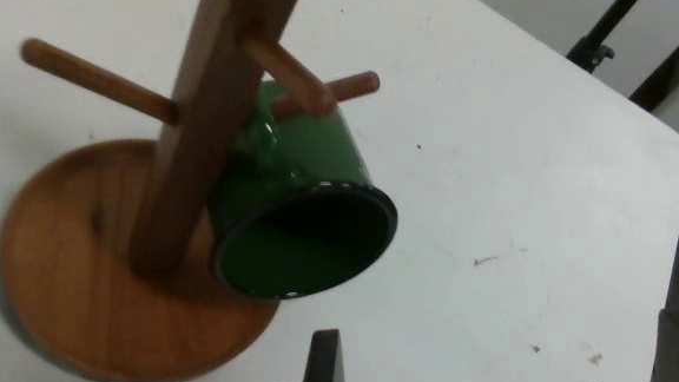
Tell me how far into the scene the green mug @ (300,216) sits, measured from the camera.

0.393 meters

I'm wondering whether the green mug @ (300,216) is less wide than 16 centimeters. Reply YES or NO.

YES

